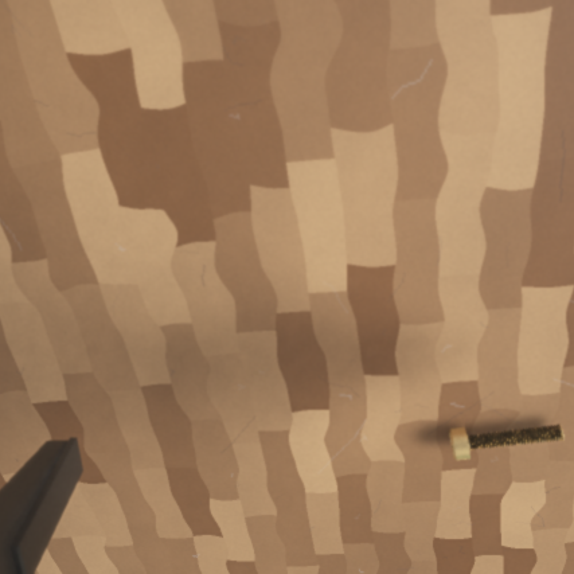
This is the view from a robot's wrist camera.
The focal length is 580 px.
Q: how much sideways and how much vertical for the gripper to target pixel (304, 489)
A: 10 mm to the left / 50 mm down
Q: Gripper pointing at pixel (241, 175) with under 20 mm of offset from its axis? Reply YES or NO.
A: NO
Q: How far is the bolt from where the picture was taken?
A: approx. 142 mm
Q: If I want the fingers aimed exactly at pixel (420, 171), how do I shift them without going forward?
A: 12 mm to the right / 45 mm up
